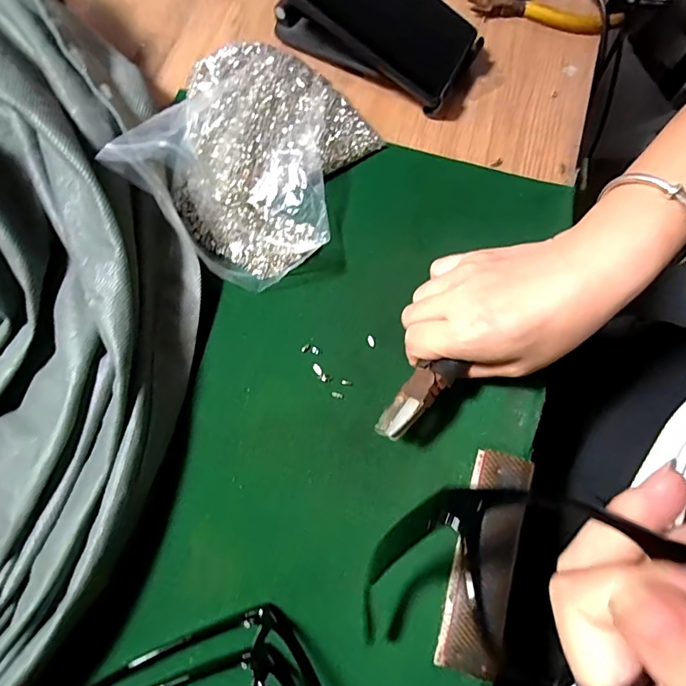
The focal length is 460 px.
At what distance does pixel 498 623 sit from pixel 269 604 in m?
0.129

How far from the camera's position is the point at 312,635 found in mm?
258

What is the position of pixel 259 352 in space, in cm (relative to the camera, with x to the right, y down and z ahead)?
(-5.4, 0.6, 30.1)

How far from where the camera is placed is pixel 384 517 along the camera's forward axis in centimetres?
27.4

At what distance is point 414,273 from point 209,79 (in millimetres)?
195

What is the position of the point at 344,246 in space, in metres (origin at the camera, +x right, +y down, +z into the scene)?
(0.001, -0.067, 0.324)

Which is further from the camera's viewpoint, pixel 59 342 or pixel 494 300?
pixel 59 342

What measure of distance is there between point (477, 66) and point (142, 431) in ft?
1.197

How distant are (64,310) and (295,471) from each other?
0.170 meters

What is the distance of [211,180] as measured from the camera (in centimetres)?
32.6

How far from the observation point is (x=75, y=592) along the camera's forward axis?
233mm

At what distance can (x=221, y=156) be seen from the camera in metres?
0.325

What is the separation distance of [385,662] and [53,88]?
1.276 feet

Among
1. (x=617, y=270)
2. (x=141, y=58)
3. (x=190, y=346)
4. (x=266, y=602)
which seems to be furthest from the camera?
(x=141, y=58)

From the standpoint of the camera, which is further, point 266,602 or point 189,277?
point 189,277

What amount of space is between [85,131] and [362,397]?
0.234 metres

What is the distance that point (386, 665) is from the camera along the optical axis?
0.833 ft

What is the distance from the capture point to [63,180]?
0.908 ft

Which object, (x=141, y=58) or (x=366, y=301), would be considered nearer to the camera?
(x=366, y=301)

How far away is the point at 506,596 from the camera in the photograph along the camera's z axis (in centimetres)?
26.3

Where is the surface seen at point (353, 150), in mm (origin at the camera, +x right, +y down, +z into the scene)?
(8, -140, 336)

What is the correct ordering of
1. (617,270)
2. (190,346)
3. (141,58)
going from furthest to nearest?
(141,58), (190,346), (617,270)

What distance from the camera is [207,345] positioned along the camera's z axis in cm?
30.1
